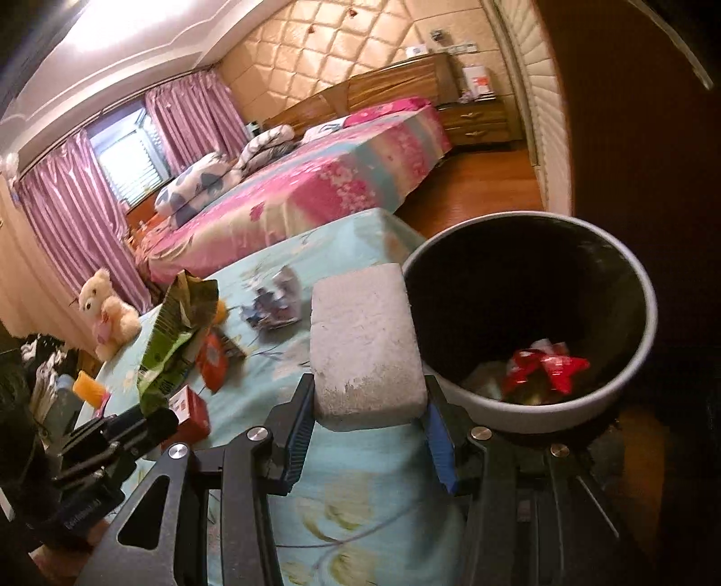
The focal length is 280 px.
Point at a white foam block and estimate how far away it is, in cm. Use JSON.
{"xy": [365, 347], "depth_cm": 11.1}
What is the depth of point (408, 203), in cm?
139.2
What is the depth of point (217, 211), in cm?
103.2
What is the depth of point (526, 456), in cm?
6.5
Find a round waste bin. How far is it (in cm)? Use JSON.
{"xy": [526, 300], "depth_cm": 23.9}
